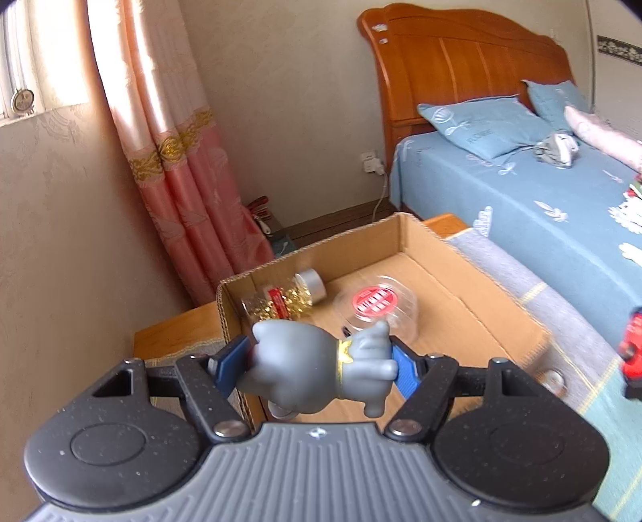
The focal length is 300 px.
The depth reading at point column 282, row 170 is 50.9 inches.
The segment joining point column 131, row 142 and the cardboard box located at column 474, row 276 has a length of 23.5 inches.
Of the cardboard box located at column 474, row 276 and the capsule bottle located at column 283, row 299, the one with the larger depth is the capsule bottle.
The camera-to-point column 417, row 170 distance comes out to 42.6 inches.
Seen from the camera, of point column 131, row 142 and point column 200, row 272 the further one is point column 200, row 272.
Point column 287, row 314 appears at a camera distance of 13.0 inches.
